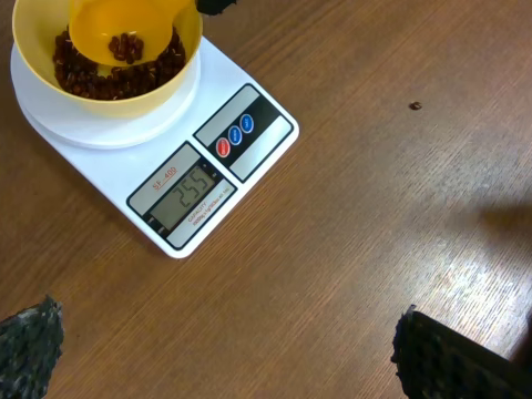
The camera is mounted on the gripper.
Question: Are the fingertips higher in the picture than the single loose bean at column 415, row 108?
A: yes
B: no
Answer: B

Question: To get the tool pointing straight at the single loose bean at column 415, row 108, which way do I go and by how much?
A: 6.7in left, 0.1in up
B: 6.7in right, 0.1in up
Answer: B

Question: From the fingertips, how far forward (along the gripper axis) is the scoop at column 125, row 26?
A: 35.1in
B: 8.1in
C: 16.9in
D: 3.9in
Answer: B

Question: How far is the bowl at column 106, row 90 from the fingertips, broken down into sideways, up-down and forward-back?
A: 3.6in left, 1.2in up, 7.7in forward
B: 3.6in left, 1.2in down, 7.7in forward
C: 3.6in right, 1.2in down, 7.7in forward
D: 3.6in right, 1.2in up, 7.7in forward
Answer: A

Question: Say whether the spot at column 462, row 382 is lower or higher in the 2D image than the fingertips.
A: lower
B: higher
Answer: A

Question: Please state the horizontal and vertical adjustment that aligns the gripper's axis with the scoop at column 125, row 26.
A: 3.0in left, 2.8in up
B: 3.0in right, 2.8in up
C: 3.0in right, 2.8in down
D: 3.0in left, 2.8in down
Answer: A

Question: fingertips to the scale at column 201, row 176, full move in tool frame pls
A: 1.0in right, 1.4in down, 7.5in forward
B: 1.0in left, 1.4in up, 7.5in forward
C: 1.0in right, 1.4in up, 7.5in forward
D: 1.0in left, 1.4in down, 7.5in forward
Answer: D

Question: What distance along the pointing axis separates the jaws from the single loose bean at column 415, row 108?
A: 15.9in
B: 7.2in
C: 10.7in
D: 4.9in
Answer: C

